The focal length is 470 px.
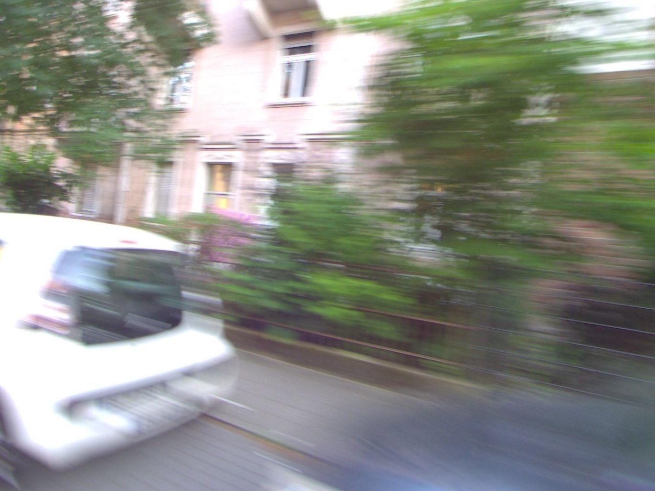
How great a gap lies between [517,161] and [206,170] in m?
11.0

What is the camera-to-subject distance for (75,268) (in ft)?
8.88

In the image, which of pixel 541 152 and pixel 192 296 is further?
pixel 541 152

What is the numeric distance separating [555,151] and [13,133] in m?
21.2

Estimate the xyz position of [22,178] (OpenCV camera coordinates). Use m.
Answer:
(-9.59, -2.05, 13.89)

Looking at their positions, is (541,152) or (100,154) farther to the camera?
(100,154)

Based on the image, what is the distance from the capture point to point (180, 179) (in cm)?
1432

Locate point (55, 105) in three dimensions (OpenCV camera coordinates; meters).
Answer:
(-6.03, -3.00, 9.89)

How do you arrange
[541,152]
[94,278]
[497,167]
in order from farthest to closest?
[541,152] > [497,167] > [94,278]

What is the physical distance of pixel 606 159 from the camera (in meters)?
5.52

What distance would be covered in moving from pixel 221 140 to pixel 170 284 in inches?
430

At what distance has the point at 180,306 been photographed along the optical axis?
11.0 feet

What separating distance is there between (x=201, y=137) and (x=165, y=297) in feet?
37.6

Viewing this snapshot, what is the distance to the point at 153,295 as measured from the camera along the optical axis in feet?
10.7

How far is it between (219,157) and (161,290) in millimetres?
10723

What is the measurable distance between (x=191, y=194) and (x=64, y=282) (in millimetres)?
12061

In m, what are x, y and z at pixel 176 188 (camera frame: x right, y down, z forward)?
(-4.74, -1.73, 14.36)

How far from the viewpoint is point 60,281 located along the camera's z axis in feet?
8.09

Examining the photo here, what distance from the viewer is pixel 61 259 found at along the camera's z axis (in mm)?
2527

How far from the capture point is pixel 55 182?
14.5 metres

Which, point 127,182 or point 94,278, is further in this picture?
point 127,182

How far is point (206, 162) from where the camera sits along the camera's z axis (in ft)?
45.8

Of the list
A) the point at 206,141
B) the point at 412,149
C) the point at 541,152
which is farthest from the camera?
the point at 206,141
